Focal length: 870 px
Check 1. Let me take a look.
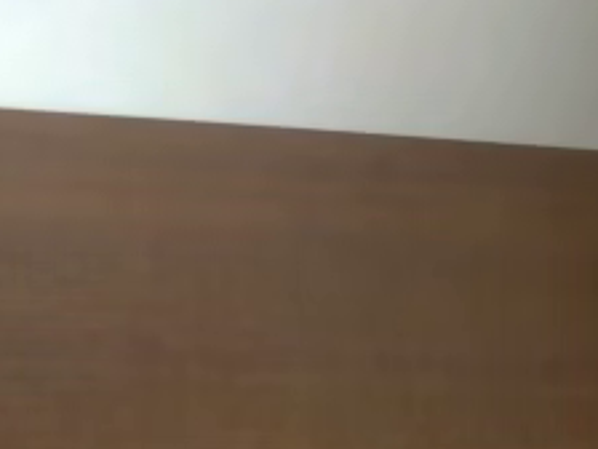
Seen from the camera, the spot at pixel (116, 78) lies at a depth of 60.9 centimeters.
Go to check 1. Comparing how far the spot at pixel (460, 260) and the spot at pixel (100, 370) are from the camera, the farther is the spot at pixel (460, 260).
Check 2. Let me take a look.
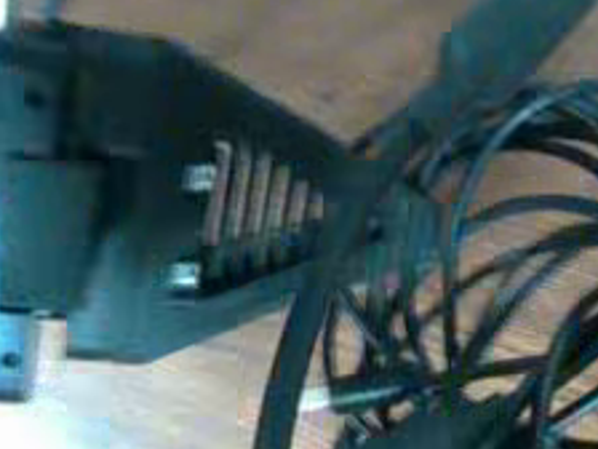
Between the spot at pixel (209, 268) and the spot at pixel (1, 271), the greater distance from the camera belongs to the spot at pixel (209, 268).
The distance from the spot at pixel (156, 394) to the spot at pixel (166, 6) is 14.8 centimeters.
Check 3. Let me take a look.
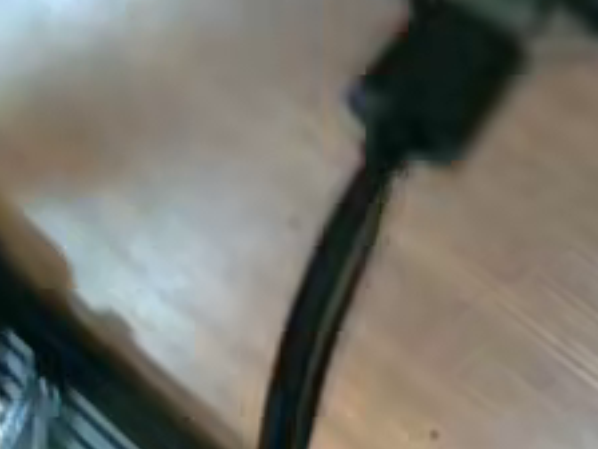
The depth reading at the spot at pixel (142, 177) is 29.4 centimeters.
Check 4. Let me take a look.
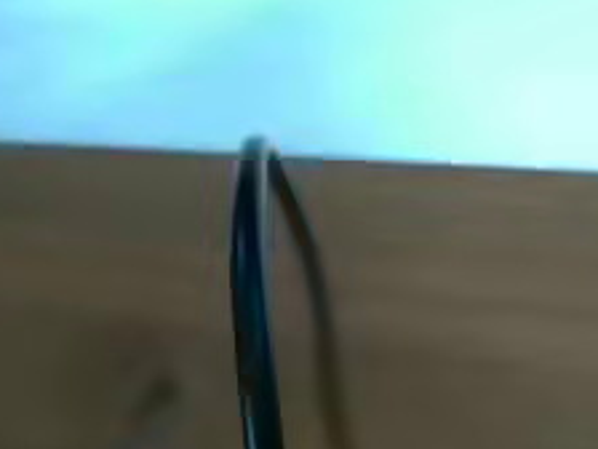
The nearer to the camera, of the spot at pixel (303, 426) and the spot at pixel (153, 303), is the spot at pixel (303, 426).
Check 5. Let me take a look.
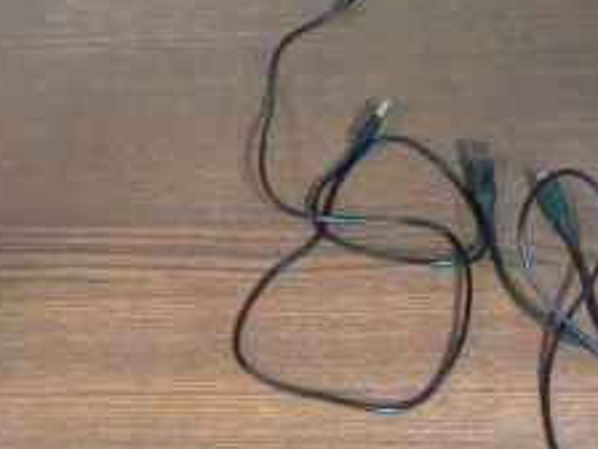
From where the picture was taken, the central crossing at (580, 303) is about 48.9 centimeters away.
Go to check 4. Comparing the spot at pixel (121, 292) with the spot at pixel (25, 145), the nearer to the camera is the spot at pixel (121, 292).
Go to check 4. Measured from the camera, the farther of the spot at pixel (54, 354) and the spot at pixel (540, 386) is the spot at pixel (54, 354).
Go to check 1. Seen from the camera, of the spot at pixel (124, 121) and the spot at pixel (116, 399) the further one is the spot at pixel (124, 121).
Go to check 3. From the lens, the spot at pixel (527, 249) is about 21.4 centimeters away.
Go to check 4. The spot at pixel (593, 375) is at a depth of 50.4 centimeters.
